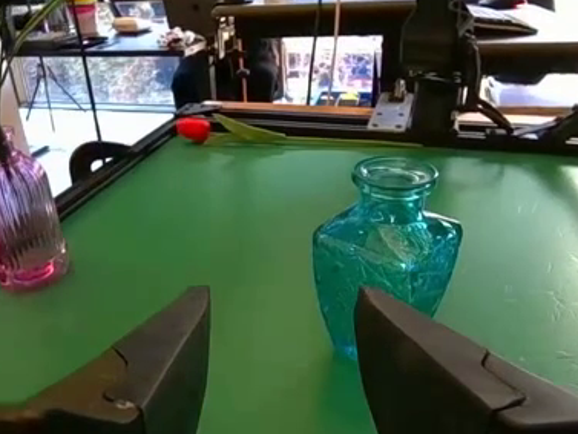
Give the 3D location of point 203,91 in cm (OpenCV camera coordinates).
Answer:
(-42.4, -61.5, 241.3)

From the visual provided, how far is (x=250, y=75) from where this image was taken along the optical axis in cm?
252.5

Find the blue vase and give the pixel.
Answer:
(388, 250)

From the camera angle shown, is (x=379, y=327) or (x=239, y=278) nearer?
(x=379, y=327)

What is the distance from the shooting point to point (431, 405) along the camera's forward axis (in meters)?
0.074

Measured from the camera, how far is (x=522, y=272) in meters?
0.428

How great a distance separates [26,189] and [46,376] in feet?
0.474

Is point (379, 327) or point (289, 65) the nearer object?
point (379, 327)

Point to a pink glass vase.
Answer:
(16,212)

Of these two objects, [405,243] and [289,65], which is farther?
[289,65]

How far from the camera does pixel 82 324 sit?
355mm

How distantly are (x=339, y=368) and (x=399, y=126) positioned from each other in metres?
0.450

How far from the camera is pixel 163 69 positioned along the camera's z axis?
3323 millimetres

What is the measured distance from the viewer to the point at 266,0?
3.448 ft

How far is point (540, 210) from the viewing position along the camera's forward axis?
522 mm

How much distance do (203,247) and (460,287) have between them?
8.72 inches

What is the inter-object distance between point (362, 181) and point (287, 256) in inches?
6.91

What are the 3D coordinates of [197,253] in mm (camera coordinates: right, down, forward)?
(-84, 33, 443)

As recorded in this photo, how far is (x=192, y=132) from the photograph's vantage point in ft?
2.283

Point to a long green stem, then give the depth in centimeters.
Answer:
(319, 141), 69.6 centimeters
